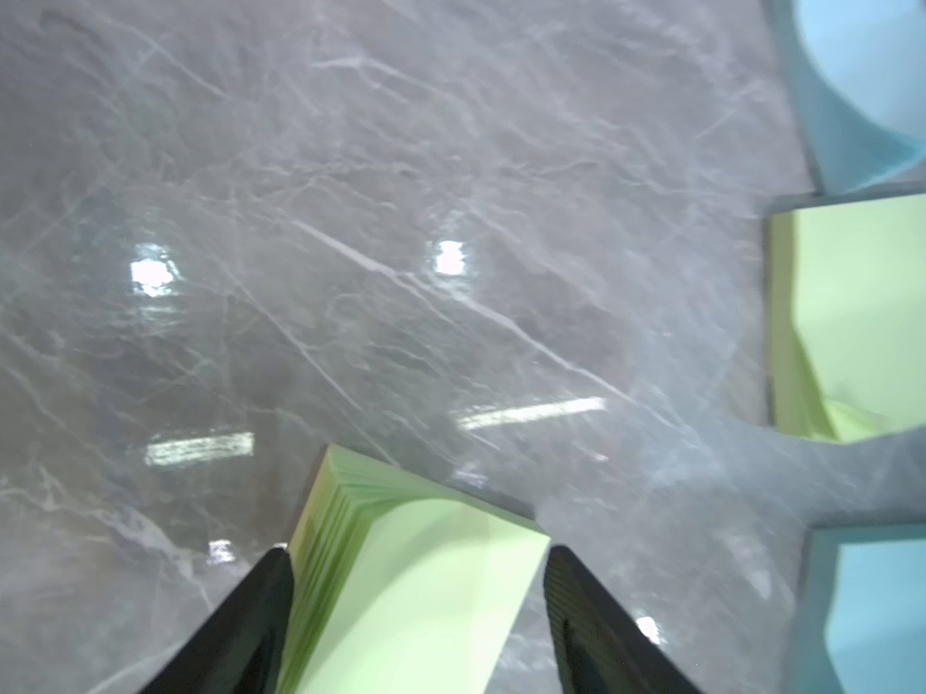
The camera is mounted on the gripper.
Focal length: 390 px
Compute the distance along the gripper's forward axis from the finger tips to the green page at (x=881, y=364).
about 6.0cm

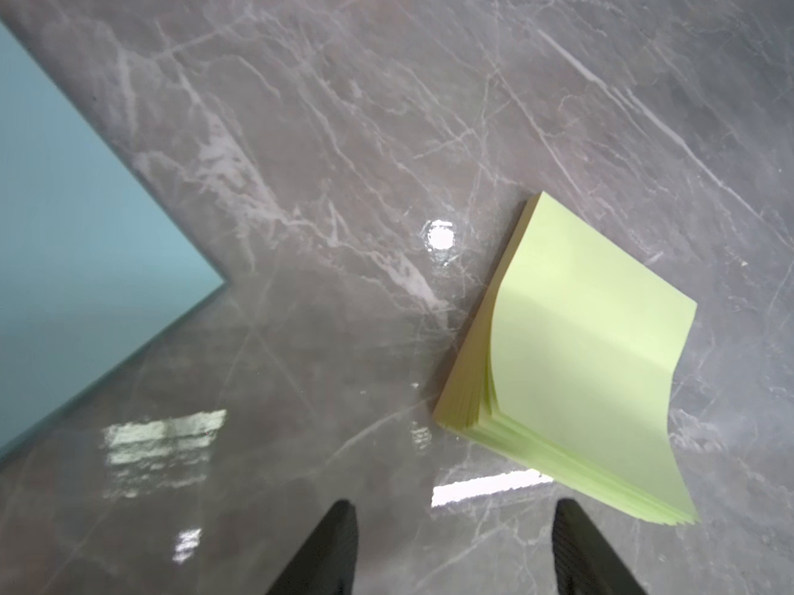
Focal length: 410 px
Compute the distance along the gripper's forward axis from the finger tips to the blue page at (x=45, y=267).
about 2.2cm

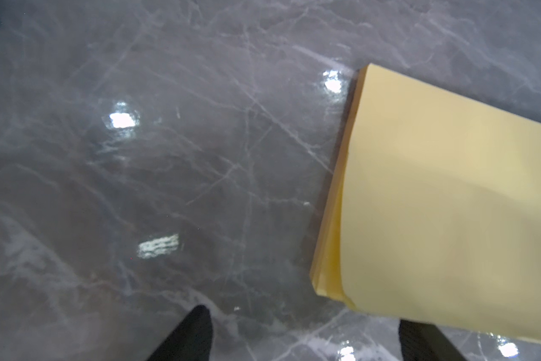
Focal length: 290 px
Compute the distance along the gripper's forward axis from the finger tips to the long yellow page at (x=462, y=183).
about 2.9cm

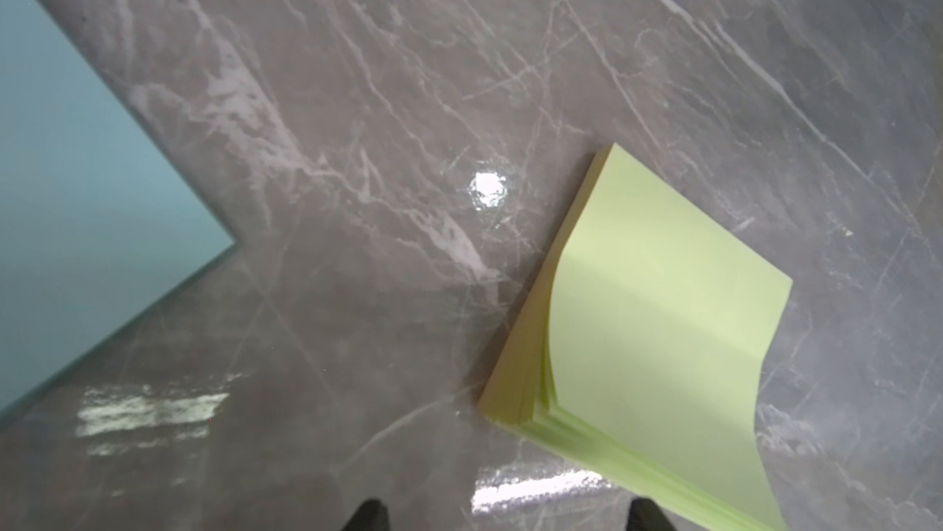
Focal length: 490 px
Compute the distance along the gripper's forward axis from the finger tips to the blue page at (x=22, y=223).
about 2.1cm

